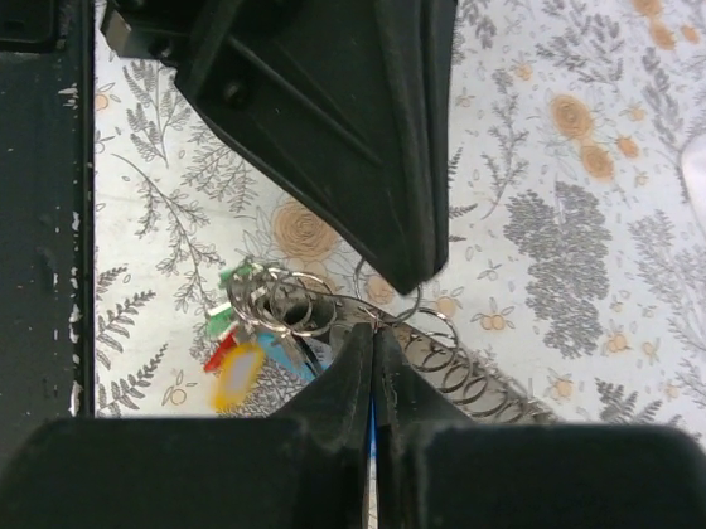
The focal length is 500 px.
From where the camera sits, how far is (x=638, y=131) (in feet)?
1.296

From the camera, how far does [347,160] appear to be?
0.131m

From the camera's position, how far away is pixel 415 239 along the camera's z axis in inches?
5.03

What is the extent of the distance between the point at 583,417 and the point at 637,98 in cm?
27.5

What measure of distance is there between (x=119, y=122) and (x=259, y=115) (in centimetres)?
18.5

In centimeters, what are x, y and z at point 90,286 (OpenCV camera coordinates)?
(-13.4, 1.1, 25.7)

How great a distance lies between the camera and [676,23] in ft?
1.487

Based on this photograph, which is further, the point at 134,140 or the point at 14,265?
the point at 134,140

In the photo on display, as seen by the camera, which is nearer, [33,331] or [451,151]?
[33,331]

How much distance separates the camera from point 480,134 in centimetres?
35.1

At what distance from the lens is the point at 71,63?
0.290 metres

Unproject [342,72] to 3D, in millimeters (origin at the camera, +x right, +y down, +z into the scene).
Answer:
(-3, -48, 123)

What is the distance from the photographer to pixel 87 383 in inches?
9.57

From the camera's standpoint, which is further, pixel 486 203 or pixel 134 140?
pixel 486 203

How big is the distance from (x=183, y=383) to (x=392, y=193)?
178 millimetres

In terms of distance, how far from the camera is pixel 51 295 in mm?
250

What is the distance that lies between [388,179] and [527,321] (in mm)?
224
